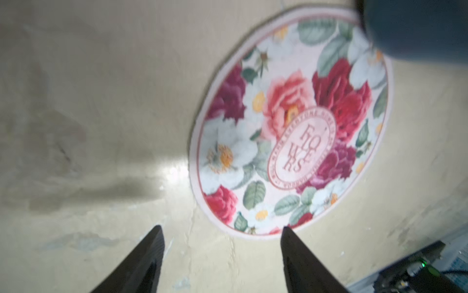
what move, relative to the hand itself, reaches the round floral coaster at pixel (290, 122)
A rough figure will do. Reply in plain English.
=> I can touch the round floral coaster at pixel (290, 122) with my fingertips by moving 0.04 m to the right, 0.05 m up and 0.05 m forward.
